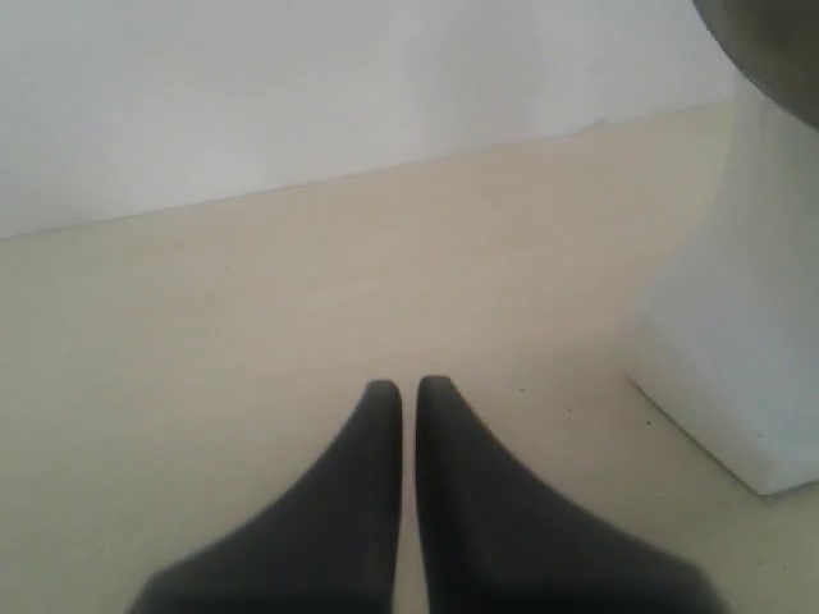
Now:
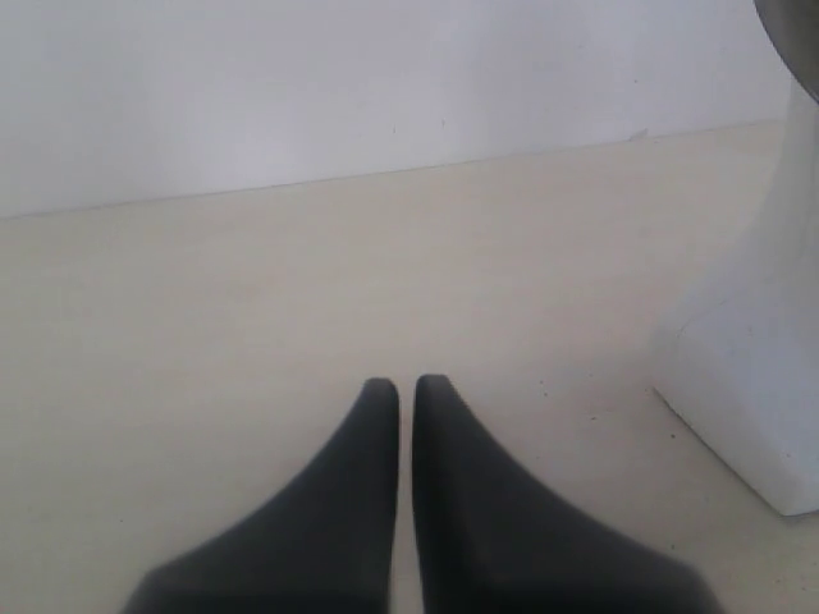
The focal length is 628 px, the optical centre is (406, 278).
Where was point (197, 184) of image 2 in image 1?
[158, 198]
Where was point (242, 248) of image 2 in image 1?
[209, 261]
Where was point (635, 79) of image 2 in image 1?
[590, 69]
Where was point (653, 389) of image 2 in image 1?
[627, 378]
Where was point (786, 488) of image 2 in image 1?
[761, 468]
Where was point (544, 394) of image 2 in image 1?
[522, 390]
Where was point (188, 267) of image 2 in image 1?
[154, 285]
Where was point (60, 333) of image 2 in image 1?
[26, 362]
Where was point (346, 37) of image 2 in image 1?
[300, 41]
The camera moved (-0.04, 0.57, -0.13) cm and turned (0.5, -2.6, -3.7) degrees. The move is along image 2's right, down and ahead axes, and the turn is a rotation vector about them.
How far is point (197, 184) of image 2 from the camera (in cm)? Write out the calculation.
In image 1: (158, 198)
Lens distortion: small
With the camera's turn undone = (158, 198) rotated by (-0.5, 2.6, 3.7) degrees = (196, 190)
Parallax in y = 190 - 184 = 6 px, too small to triangulate
Depth ~ 64.3 cm
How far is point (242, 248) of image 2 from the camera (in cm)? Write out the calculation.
In image 1: (209, 261)
Lens distortion: small
With the camera's turn undone = (209, 261) rotated by (-0.5, 2.6, 3.7) degrees = (241, 255)
Parallax in y = 255 - 248 = 7 px, too small to triangulate
Depth ~ 52.0 cm
